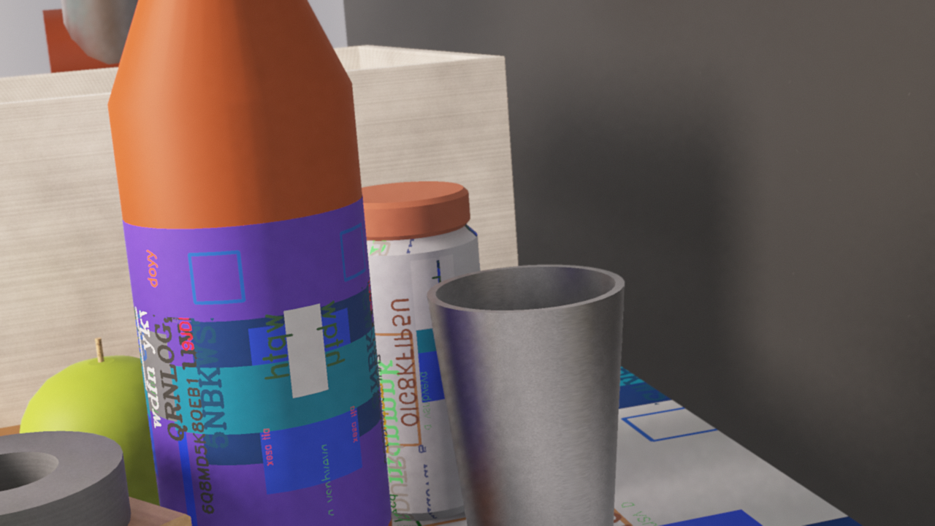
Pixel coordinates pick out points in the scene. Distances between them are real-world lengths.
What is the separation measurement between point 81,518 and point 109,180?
0.363 metres

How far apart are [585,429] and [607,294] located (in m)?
0.045

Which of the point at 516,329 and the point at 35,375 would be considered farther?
the point at 35,375

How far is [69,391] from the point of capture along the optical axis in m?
0.524

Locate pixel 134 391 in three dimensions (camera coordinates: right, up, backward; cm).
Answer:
(-13.6, -5.3, -52.5)

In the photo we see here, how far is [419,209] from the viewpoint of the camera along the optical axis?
1.637 feet

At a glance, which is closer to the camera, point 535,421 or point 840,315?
point 535,421

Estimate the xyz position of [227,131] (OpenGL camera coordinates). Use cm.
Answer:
(-6.9, 3.8, -37.0)

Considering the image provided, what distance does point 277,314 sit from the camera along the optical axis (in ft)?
1.259

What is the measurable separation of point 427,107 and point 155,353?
0.365 meters

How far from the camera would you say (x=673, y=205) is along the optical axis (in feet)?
3.237

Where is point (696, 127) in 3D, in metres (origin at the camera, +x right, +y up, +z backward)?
(0.166, 0.098, -0.931)

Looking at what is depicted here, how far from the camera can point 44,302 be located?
0.682 m

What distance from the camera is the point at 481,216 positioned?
75.7 cm

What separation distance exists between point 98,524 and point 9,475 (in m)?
0.046

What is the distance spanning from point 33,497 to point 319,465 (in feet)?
0.290

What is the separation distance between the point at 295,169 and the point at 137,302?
0.225ft

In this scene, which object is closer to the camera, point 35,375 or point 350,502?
point 350,502

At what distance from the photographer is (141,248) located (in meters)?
0.389

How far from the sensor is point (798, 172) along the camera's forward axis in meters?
0.803

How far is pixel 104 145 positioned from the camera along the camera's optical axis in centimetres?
67.8

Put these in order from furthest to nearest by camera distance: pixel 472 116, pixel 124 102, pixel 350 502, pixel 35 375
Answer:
pixel 472 116, pixel 35 375, pixel 350 502, pixel 124 102

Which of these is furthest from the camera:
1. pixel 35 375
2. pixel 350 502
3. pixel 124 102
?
pixel 35 375
